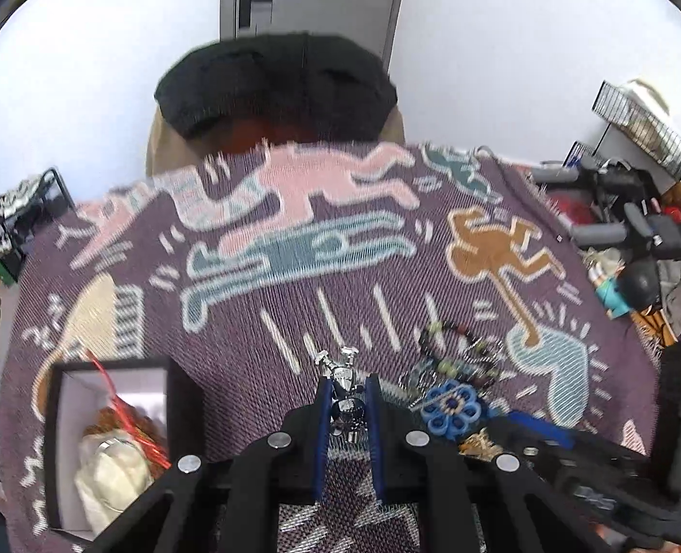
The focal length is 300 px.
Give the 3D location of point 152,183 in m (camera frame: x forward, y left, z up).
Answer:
(0.308, 0.237, 0.124)

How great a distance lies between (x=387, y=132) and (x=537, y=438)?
0.576m

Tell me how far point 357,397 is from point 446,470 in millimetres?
62

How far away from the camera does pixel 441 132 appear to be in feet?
3.890

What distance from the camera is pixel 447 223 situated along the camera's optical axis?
32.5cm

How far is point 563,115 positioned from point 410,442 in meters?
1.006

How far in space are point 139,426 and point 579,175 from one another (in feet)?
2.138

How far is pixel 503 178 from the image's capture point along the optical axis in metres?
0.422

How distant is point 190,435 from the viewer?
0.137 meters

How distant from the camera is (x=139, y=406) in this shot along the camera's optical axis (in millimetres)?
160

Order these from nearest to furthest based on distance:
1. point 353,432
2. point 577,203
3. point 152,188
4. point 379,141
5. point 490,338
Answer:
point 353,432 < point 490,338 < point 152,188 < point 577,203 < point 379,141

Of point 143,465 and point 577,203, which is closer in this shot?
point 143,465

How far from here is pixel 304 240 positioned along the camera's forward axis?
11.27 inches

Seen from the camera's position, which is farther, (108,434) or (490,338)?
(490,338)

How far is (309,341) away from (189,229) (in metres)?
0.186

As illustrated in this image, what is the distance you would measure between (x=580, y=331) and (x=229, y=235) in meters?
0.394

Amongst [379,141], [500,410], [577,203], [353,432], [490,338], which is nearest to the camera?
[353,432]

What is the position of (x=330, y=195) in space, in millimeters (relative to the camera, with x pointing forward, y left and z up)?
(339, 12, 94)

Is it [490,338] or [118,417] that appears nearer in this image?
[118,417]

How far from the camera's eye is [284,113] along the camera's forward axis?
0.494 m

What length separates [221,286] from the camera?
244mm

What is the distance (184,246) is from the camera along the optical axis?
27.1cm

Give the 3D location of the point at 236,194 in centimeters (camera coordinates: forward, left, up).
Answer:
(32.7, 12.3, 9.9)
